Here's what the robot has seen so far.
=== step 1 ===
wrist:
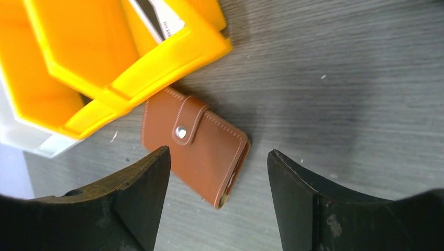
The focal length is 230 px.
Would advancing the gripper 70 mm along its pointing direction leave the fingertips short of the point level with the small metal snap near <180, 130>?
No
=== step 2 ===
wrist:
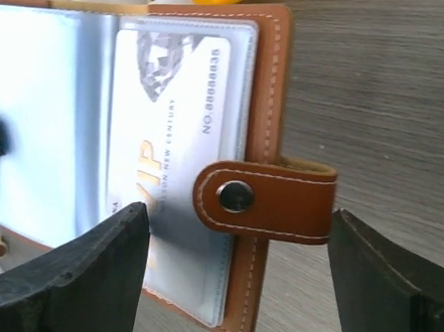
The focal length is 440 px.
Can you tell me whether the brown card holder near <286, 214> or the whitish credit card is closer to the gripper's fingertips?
The brown card holder
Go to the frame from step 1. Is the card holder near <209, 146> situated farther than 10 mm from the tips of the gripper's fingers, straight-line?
Yes
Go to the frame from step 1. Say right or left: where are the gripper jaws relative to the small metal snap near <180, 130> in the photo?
Right
